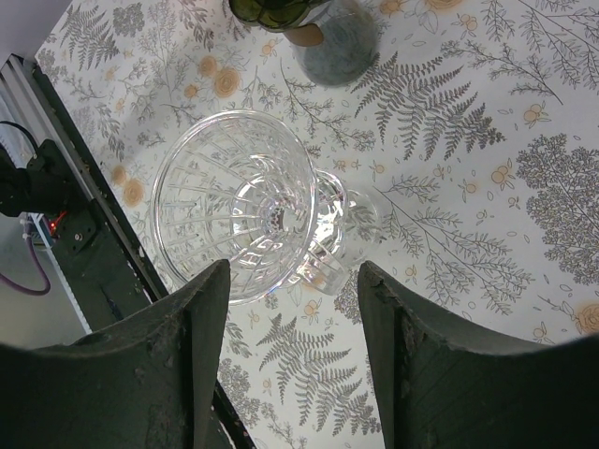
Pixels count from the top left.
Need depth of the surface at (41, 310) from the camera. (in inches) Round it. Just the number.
23
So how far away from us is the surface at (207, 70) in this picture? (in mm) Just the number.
475
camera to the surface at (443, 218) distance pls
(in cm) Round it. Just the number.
35
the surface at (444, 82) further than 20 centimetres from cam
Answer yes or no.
Yes.
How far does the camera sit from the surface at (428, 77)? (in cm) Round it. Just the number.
36
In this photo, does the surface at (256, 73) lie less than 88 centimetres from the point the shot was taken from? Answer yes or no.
Yes.
